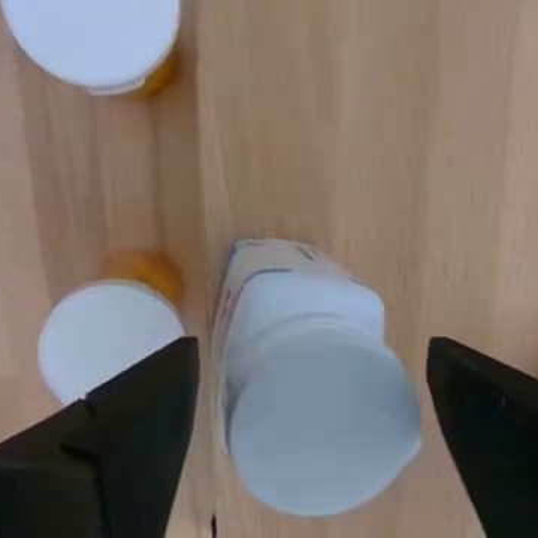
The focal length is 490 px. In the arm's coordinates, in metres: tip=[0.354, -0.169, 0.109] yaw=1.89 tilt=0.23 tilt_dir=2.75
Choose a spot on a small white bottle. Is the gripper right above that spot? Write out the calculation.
Small white bottle: at (317, 395)
Where the gripper would land: (320, 354)
Gap right in the picture ≈ -0.004 m
Gap up in the picture ≈ -0.002 m
Picture right, in the arm's axes = (cos(yaw), sin(yaw)) = (cos(1.89), sin(1.89)) = (-0.314, 0.949)
Picture up, in the arm's axes = (-sin(yaw), cos(yaw)) = (-0.949, -0.314)
Move = gap right · picture right + gap up · picture up = -0.004 · (-0.314, 0.949) + (-0.002) · (-0.949, -0.314) = (0.003, -0.003) m
Target = tip + move = (0.354, -0.169) + (0.003, -0.003) = (0.357, -0.172) m
Length of the move = √(0.003² + (-0.003)²) = 0.004 m
Lined up (within 0.02 m)? 0.004 < 0.02, so yes
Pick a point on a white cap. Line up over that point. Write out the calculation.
White cap: at (112, 323)
Where the gripper would land: (320, 354)
Gap right in the picture ≈ -0.052 m
Gap up in the picture ≈ -0.004 m
Picture right, in the arm's axes = (cos(yaw), sin(yaw)) = (cos(1.89), sin(1.89)) = (-0.314, 0.949)
Picture up, in the arm's axes = (-sin(yaw), cos(yaw)) = (-0.949, -0.314)
Move = gap right · picture right + gap up · picture up = -0.052 · (-0.314, 0.949) + (-0.004) · (-0.949, -0.314) = (0.020, -0.048) m
Target = tip + move = (0.354, -0.169) + (0.020, -0.048) = (0.374, -0.217) m
Length of the move = √(0.020² + (-0.048)²) = 0.052 m
Lined up before the move (within 0.02 m)? 0.052 ≥ 0.02, so no
